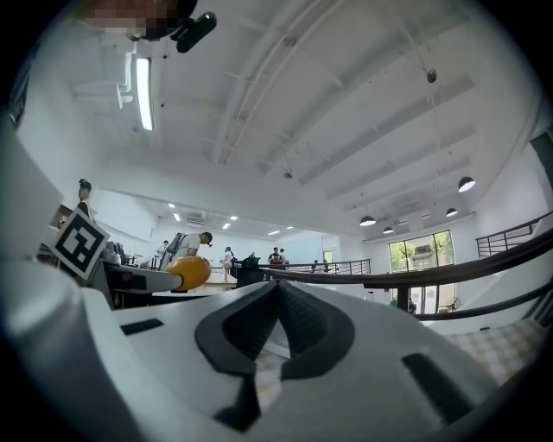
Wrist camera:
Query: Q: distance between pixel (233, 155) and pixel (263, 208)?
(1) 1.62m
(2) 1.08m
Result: 1
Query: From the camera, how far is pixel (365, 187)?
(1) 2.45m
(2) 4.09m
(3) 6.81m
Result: 2
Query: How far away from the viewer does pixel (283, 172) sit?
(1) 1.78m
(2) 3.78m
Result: 2
